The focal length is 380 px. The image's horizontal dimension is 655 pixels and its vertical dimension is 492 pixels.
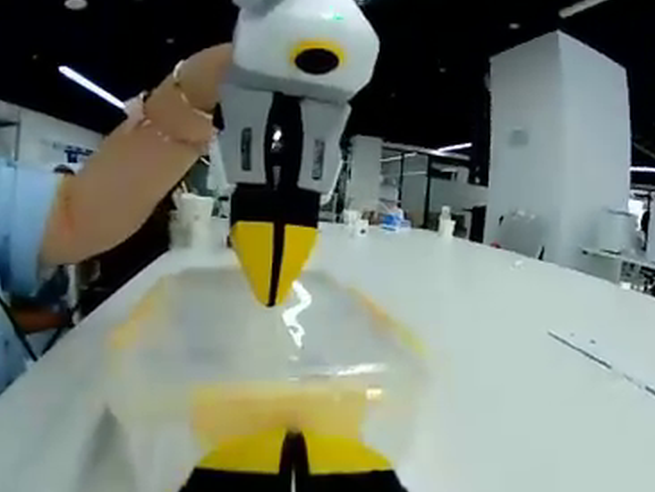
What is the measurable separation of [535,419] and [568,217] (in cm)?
291.7

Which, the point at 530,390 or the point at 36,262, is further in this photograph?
the point at 36,262

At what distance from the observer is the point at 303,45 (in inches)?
6.55

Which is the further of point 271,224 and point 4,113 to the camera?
point 4,113

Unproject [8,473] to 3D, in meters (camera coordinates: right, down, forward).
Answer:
(-0.164, 0.117, 0.114)

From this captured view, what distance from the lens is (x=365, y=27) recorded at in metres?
0.168

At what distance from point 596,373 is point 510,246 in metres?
1.734

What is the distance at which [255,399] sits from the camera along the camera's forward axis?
0.385 ft

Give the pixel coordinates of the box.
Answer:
(219, 353)

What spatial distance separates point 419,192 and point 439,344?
5664mm

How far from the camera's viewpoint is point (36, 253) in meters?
0.323

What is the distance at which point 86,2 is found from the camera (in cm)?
257.2

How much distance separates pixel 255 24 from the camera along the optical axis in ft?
0.541

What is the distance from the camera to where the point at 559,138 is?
255.3 cm

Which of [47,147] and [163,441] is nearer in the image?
[163,441]

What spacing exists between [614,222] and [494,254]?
1.706 meters

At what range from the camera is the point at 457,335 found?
418mm

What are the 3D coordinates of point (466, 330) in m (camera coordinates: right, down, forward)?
(0.173, 0.101, 0.437)
